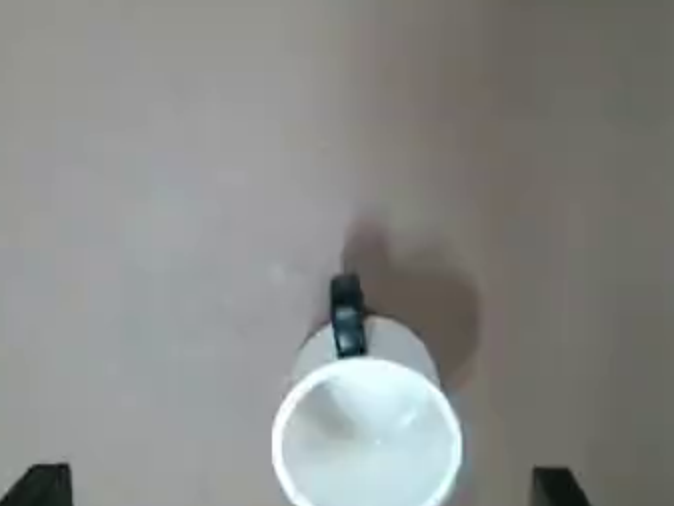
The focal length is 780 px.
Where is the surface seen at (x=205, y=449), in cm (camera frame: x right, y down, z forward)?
(-8.2, 12.1, 48.5)

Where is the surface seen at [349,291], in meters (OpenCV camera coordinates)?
(0.007, 0.021, 0.429)

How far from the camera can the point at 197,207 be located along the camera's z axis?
0.449m

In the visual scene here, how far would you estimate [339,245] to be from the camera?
0.453 metres

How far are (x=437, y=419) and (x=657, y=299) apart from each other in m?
0.150

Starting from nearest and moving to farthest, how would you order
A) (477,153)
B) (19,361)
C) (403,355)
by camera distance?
(403,355) < (477,153) < (19,361)

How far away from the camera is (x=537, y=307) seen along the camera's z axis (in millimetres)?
460

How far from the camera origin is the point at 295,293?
0.461 m

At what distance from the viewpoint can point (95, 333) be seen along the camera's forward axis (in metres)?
0.468

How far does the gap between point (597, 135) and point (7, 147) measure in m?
0.336

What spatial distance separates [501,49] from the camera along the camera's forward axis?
425 millimetres

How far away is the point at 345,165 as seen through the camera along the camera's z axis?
0.442m

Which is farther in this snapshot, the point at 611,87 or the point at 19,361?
the point at 19,361

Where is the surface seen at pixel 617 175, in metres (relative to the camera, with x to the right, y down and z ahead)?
(0.160, -0.045, 0.440)

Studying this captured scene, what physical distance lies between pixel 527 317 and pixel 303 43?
8.10 inches

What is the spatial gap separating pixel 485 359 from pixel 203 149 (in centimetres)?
20.8

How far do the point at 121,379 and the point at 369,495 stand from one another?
0.165 metres

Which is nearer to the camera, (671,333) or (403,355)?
(403,355)

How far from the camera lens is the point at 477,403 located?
475 mm

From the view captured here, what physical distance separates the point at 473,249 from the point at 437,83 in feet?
0.321

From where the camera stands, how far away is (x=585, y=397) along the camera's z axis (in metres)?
0.473

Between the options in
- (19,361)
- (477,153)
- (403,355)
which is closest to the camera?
(403,355)

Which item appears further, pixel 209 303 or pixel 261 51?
pixel 209 303
